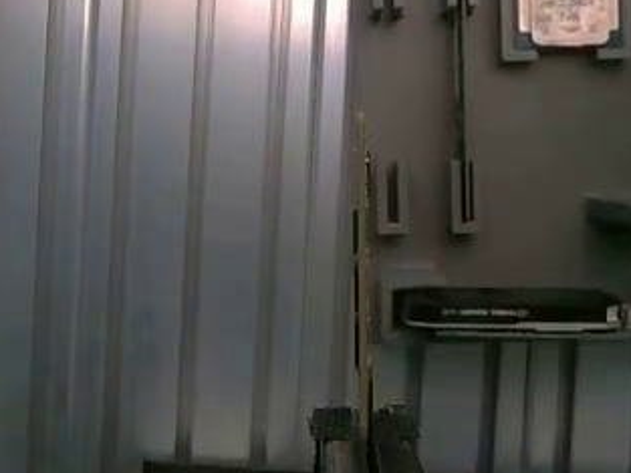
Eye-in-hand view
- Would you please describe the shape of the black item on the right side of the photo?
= It looks like a long, flat, thin bar with rounded corners.
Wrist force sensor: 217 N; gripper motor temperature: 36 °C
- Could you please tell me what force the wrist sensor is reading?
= The wrist force sensor is reading 217 N.
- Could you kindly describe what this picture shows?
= A gripper holds a thin board edge-on above a grooved silvery surface, beside a grey panel with slots and holders that carries a black item and a silvery item with a label.
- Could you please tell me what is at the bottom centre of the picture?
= It is the pair of dark, textured fingertips of a gripper.
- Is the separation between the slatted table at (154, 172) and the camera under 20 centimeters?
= Nope.
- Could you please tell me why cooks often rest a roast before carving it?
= Resting a roast helps it keep more of its juices when it is carved.
